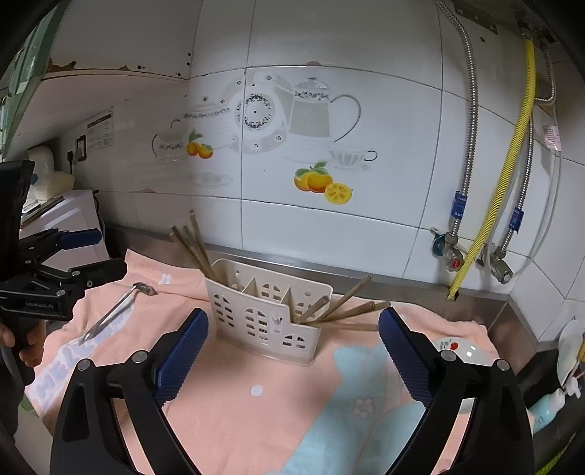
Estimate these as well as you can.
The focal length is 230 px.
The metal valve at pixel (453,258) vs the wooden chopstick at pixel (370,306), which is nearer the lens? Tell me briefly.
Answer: The wooden chopstick is nearer the lens.
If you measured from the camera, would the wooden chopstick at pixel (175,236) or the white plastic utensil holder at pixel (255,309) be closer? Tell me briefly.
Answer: Going with the wooden chopstick.
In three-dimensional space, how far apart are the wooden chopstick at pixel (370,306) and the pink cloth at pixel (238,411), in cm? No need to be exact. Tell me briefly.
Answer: It comes to 25 centimeters.
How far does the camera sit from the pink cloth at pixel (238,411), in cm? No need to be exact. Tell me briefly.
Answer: That's 27 centimeters.
